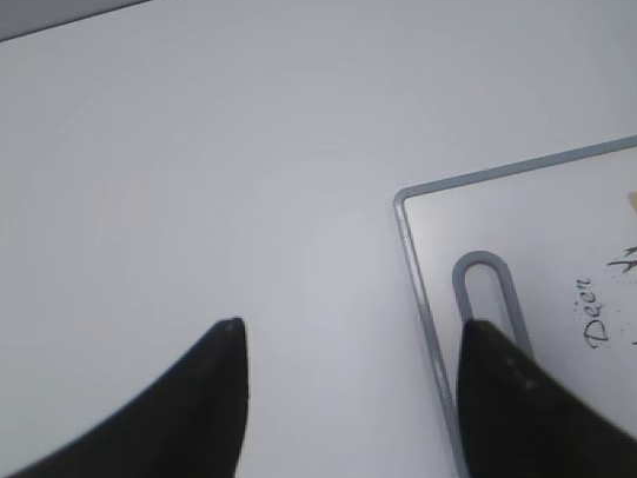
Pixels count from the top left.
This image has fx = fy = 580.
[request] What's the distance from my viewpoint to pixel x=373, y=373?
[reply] The depth is 41.8 centimeters.
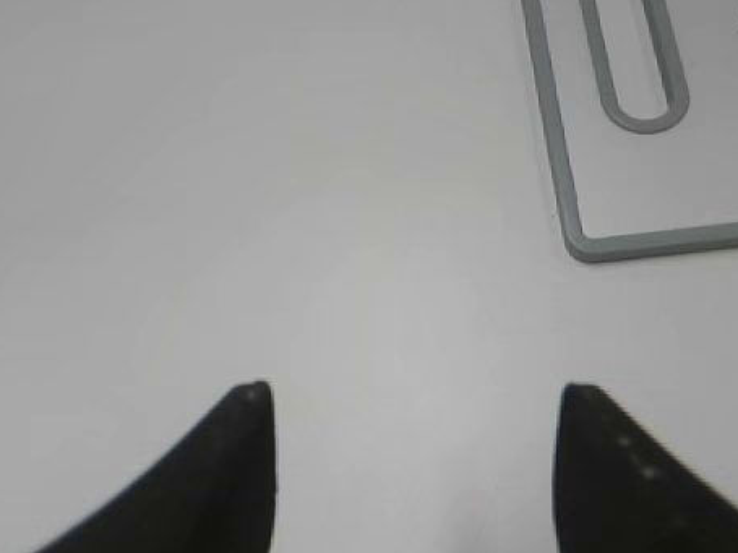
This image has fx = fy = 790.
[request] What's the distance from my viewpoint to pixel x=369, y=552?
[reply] The depth is 32.7 centimeters.
